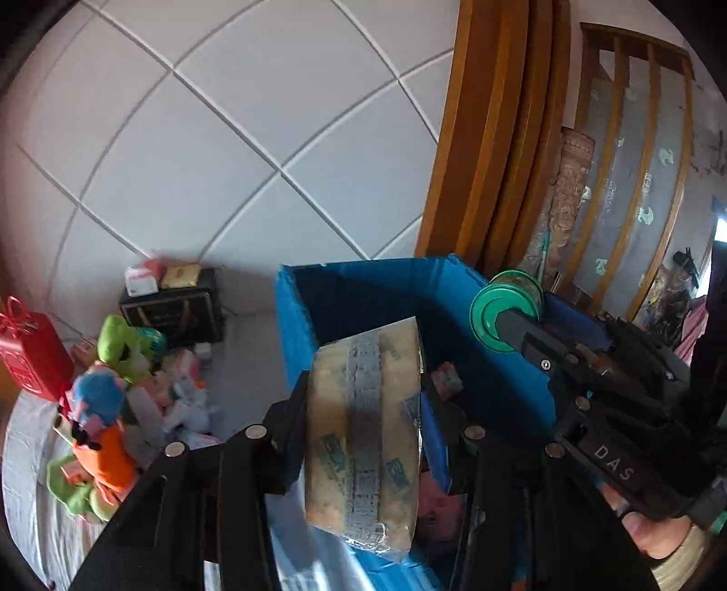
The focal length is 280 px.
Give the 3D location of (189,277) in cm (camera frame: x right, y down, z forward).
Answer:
(-44.5, -7.2, 60.1)

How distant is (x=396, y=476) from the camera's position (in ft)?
0.28

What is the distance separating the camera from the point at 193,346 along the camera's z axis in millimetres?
635

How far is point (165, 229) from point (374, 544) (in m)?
0.74

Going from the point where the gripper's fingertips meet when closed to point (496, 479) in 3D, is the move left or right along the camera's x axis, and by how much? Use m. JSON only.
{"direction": "right", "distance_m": 0.035}

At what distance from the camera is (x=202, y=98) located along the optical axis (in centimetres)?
40.3

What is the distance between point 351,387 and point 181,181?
660 millimetres

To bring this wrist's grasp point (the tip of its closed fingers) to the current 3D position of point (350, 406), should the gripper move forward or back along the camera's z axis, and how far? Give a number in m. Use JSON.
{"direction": "back", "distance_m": 0.029}

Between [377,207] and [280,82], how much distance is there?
457 mm

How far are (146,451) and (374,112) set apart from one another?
899mm

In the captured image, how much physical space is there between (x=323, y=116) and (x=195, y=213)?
39.2 centimetres

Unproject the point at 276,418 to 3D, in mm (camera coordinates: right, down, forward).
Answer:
(-30, 39, 87)

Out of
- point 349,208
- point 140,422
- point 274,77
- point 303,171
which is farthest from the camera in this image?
point 349,208

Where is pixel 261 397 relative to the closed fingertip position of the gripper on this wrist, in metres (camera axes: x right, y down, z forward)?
(-0.235, 0.170, 0.444)

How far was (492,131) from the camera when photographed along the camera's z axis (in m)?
0.61

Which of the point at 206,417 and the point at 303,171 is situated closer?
the point at 206,417

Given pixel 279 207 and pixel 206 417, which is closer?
pixel 206 417

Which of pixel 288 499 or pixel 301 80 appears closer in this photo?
pixel 288 499

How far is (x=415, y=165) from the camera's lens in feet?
2.46

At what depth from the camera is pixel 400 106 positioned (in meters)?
0.61

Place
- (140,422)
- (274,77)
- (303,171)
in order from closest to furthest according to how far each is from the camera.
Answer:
(140,422) < (274,77) < (303,171)

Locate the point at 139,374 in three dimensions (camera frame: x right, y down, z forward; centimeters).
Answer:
(-50.4, 15.2, 45.5)

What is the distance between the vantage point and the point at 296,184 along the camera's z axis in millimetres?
643

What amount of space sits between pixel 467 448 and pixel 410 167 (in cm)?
82.3

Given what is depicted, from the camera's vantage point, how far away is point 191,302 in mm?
585

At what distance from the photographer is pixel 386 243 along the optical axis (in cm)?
88.3

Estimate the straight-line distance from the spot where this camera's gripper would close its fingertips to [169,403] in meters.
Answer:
0.52
